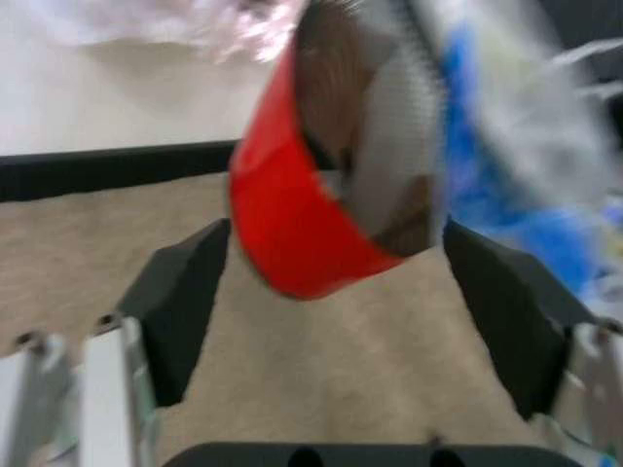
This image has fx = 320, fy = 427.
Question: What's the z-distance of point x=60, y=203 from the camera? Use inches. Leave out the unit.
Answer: 16.4

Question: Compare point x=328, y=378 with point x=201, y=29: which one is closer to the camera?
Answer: point x=201, y=29

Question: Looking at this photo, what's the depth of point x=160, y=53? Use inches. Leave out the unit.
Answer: 15.8

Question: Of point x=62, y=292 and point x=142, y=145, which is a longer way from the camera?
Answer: point x=142, y=145

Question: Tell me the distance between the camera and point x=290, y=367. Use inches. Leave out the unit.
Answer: 16.9

